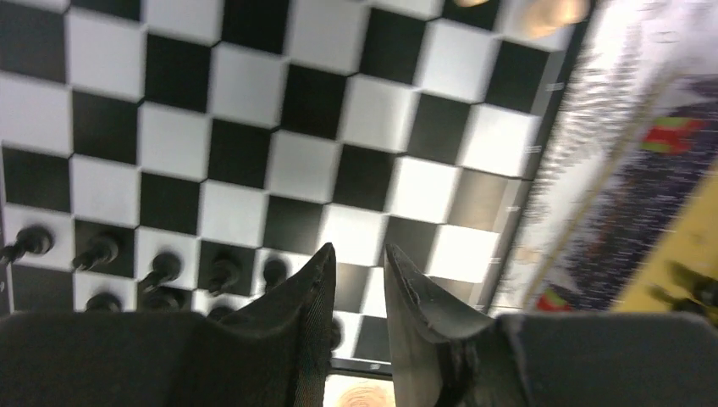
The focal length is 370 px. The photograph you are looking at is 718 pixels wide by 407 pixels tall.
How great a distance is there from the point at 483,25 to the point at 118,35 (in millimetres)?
165

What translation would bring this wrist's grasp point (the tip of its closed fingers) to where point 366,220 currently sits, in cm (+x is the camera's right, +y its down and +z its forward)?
(0.3, -1.2, 4.5)

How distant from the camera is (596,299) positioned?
18.6 cm

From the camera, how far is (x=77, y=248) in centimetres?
18.9

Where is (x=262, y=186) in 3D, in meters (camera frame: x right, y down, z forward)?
(-0.051, -0.010, 0.186)

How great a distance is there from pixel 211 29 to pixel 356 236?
120mm

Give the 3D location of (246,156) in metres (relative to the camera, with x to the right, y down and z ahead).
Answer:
(-0.057, -0.025, 0.180)

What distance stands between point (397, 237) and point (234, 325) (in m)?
0.138

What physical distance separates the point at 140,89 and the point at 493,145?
0.172m

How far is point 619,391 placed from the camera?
0.097ft

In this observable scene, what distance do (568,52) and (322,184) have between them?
13.6 cm

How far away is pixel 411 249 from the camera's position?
0.202 m

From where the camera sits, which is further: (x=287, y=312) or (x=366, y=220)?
(x=366, y=220)

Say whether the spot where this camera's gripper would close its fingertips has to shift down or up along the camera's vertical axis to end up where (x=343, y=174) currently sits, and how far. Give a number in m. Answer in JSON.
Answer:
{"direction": "up", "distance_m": 0.035}

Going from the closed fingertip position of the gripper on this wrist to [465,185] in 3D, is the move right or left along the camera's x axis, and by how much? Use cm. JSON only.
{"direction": "right", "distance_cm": 5.5}

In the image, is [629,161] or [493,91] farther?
[629,161]

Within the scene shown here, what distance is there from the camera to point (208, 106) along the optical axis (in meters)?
0.172

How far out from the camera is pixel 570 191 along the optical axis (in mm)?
216

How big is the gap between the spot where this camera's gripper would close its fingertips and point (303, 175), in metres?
0.057

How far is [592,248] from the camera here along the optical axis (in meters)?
0.201

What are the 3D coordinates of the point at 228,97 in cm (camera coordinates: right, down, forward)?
(-6.3, -5.2, 17.1)

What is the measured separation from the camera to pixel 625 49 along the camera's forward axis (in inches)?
7.58

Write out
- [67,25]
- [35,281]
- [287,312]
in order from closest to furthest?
[287,312]
[67,25]
[35,281]

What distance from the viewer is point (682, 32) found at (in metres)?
0.192

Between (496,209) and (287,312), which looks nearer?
(287,312)

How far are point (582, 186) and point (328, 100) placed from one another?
15.7 centimetres

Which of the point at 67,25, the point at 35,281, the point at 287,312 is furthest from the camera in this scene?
the point at 35,281
